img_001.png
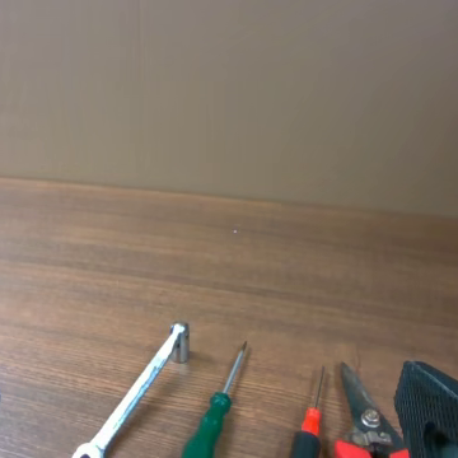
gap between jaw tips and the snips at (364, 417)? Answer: Roughly 238 millimetres.
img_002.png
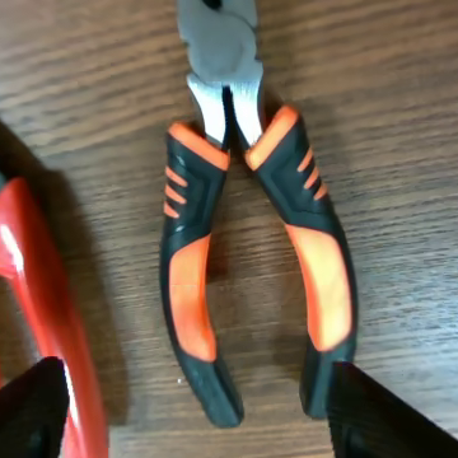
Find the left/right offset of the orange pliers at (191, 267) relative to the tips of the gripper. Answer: 1 millimetre to the left.
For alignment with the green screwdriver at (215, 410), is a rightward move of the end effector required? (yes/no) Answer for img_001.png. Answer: Yes.
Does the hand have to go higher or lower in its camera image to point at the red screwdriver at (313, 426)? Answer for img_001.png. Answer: Down.
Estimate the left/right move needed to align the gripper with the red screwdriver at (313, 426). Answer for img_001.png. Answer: 77 millimetres to the right.
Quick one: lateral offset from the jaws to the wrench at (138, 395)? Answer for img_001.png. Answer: 43 millimetres to the left.
